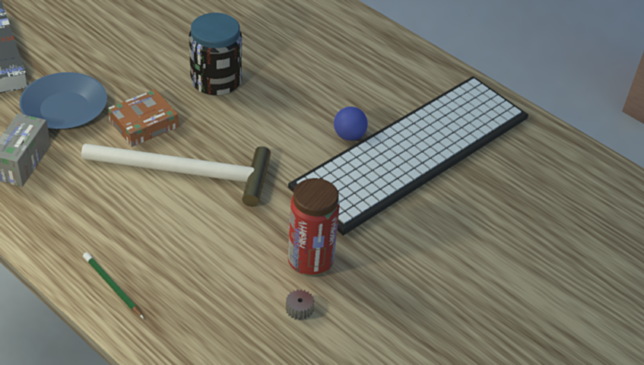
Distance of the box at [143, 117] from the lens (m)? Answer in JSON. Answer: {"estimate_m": 1.69}
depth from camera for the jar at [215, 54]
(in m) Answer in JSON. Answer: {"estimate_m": 1.71}
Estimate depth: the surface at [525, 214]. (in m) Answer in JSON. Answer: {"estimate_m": 1.63}
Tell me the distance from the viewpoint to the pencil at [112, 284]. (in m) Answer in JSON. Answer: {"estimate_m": 1.47}
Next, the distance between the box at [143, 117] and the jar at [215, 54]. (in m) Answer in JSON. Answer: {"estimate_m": 0.16}
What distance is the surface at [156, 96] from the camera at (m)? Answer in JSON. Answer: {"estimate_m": 1.72}
